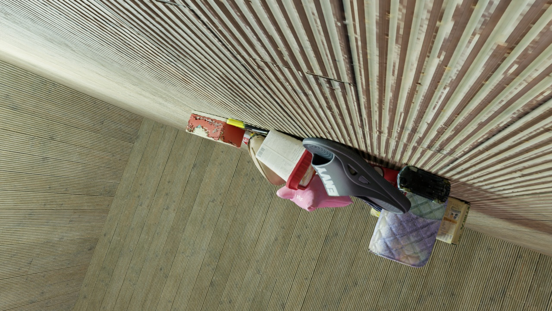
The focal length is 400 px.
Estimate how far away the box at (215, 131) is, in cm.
109.9
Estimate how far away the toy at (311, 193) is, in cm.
98.1
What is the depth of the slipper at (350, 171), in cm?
80.2
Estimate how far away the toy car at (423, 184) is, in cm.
72.8
